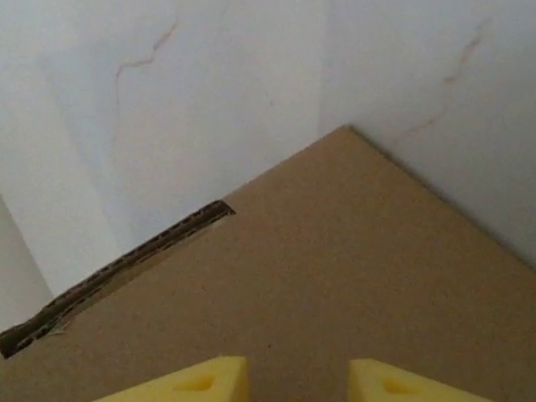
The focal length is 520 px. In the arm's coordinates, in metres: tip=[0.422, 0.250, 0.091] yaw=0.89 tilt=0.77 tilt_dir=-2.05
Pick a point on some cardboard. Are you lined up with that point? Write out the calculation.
Cardboard: at (331, 263)
Going straight down, the gripper lands at: (493, 205)
Error right in the picture ≈ -0.021 m
Error up in the picture ≈ -0.006 m
Picture right, in the arm's axes = (cos(yaw), sin(yaw)) = (cos(0.89), sin(0.89)) = (0.629, 0.777)
Picture up, in the arm's axes = (-sin(yaw), cos(yaw)) = (-0.777, 0.629)
Move = error right * picture right + error up * picture up = -0.021 * (0.629, 0.777) + (-0.006) * (-0.777, 0.629) = (-0.009, -0.020) m
Target = tip + move = (0.422, 0.250) + (-0.009, -0.020) = (0.413, 0.230) m
Length of the move = sqrt((-0.009)^2 + (-0.020)^2) = 0.022 m
Lined up (within 0.02 m)? 0.022 >= 0.02, so no
